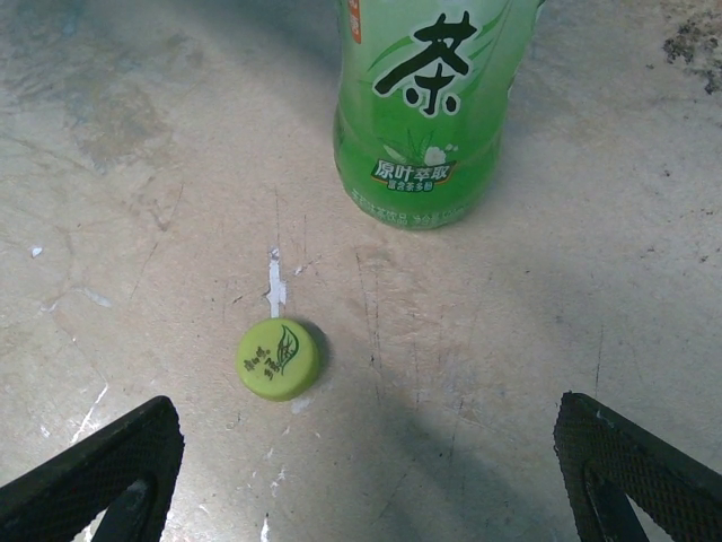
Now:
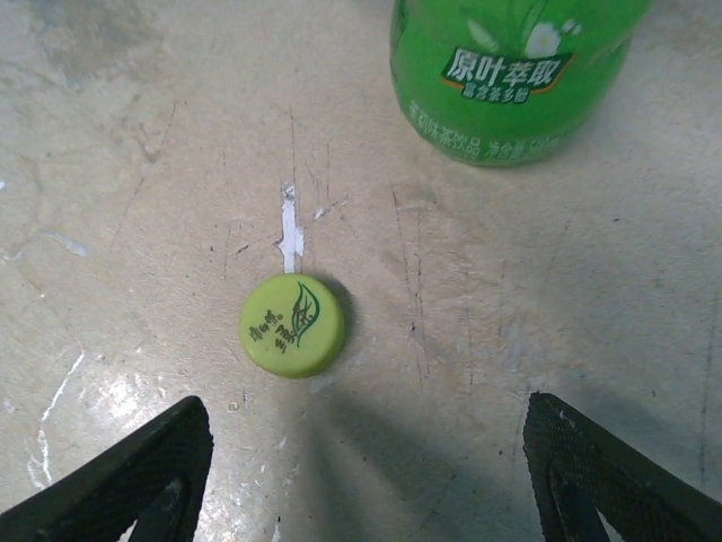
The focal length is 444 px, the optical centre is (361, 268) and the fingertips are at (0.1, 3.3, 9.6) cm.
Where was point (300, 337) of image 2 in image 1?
[284, 367]
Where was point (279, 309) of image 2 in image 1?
[267, 346]
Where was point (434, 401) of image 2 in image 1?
[389, 416]
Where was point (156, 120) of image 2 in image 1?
[167, 196]
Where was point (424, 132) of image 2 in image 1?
[365, 209]
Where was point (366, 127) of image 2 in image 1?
[335, 201]
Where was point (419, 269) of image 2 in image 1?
[376, 312]
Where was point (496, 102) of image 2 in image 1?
[412, 191]
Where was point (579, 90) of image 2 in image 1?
[467, 179]
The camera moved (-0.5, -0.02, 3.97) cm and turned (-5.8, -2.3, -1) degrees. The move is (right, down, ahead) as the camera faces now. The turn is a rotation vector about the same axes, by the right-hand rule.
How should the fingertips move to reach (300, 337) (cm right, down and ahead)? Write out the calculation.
Same point in image 1: (284, 367)
Lens distortion: small
With the camera's turn undone = (284, 367) rotated by (5.8, 2.3, 1) degrees = (302, 319)
Shift in y = 319 - 337 = -18 px
Pixels from centre = 319 - 268 = 51 px
Depth = (focal length × move down - pixels from centre × move ahead) / shift = (444 × (-0.02) - 51 × 3.97) / (-18) = (-8.88 - 202.47) / (-18) = -211.35 / (-18) = 11.7 cm
Right of the camera = (x - centre x) × depth / focal length = (300 - 361) × 11.7 / 444 = -1.6 cm
Down from the camera = (y - centre y) × depth / focal length = (337 - 268) × 11.7 / 444 = 1.8 cm
Offset = (right, down, depth) - fingertips = (-1.6, 1.8, 11.7) - (0.1, 3.3, 9.6) = (-1.7, -1.5, 2.1) cm
Would the fingertips close on that exact spot? no
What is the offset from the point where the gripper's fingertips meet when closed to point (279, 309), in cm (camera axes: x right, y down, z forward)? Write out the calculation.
Same point in image 1: (267, 346)
Lens distortion: small, but the shift is too small to rely on once the turn is undone
Depth ≈ 12.7 cm
Right of the camera = (x - centre x) × depth / focal length = (279 - 361) × 12.7 / 444 = -2.3 cm
Down from the camera = (y - centre y) × depth / focal length = (309 - 268) × 12.7 / 444 = 1.2 cm
Offset = (right, down, depth) - fingertips = (-2.3, 1.2, 12.7) - (0.1, 3.3, 9.6) = (-2.4, -2.1, 3.1) cm
Would the fingertips close on that exact spot? no
